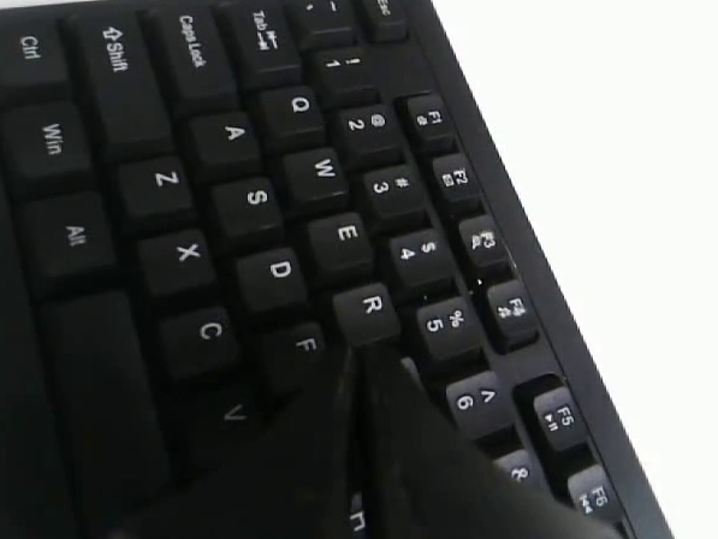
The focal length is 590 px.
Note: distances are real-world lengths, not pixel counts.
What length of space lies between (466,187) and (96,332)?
3.91 inches

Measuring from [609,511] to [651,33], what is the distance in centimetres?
19.5

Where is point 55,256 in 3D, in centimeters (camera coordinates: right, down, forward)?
(-6.5, -0.3, 12.7)

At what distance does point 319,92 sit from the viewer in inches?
6.32

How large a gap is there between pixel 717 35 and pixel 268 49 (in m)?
0.212

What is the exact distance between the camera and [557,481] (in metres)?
0.144

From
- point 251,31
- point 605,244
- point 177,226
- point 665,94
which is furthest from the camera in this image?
point 665,94

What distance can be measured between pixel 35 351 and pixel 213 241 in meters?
0.043

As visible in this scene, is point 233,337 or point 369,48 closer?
point 233,337

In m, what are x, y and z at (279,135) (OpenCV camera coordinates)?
(-0.020, -0.034, 0.151)

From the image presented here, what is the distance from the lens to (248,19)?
0.160 m

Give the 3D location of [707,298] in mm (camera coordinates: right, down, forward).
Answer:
(120, 10, 209)

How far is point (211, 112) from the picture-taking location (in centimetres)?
15.0

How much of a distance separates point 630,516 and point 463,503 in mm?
107

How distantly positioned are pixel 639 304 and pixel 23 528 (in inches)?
7.14

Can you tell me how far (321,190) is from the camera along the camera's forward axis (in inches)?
5.89

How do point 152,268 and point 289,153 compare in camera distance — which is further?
point 289,153

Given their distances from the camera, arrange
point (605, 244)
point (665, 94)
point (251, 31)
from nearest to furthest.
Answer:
point (251, 31) < point (605, 244) < point (665, 94)

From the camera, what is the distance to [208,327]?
131 millimetres

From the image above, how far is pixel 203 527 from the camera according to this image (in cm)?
5.5

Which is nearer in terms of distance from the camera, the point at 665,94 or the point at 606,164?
the point at 606,164

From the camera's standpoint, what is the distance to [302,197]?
0.147 metres

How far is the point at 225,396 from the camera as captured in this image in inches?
5.02
